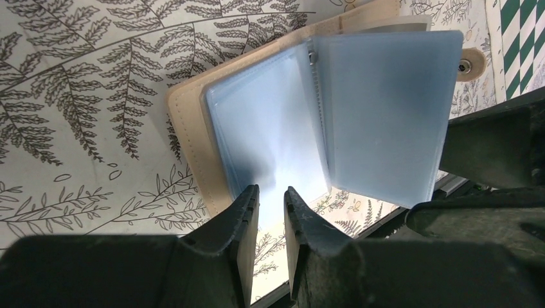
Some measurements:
Judge whether pixel <81, 15> lies more than 5.1 centimetres away from the camera.
[1] Yes
[2] No
1

Judge whether pixel <180, 57> lies more than 5.7 centimetres away from the camera.
[1] No
[2] Yes
2

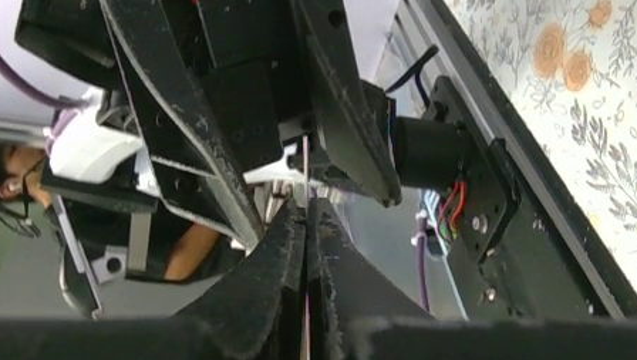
Judge whether pixel <501, 182> lies more than 22 centimetres away from the camera.
[1] Yes
[2] No
1

Judge whether pixel <630, 215> lies more than 10 centimetres away from the camera.
[1] No
[2] Yes
2

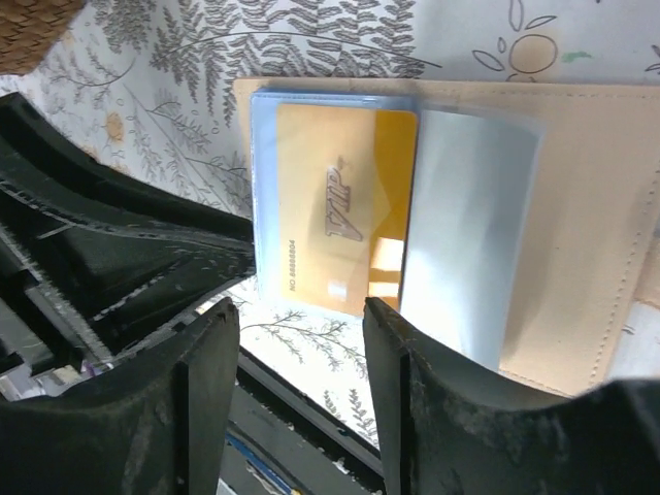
Judge whether pixel <307, 75> lies more than 40 centimetres away from the camera.
[1] No
[2] Yes
1

Judge whether pixel <150, 91> lies more than 10 centimetres away from the camera.
[1] No
[2] Yes
2

